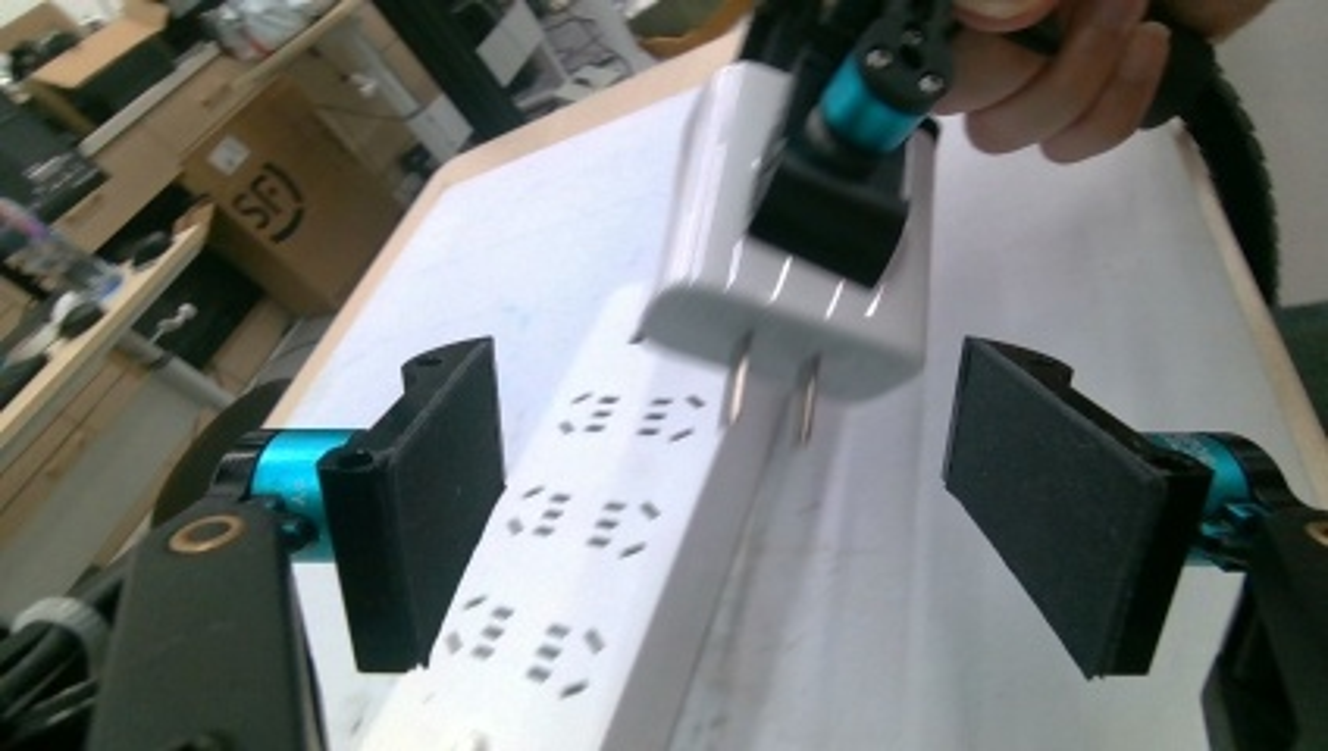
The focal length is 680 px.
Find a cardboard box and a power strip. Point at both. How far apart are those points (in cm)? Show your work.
Cardboard box: at (305, 211), depth ≈ 231.3 cm
Power strip: at (593, 586), depth ≈ 20.6 cm
Offset across the image ≈ 136.0 cm
Depth offset = 231.3 - 20.6 = 210.7 cm
Distance = sqrt(offset across the image^2 + depth offset^2) = sqrt(136.0^2 + 210.7^2) = 250.8 cm
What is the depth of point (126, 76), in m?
2.087
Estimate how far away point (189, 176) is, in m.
2.074
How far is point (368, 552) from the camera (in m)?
0.074
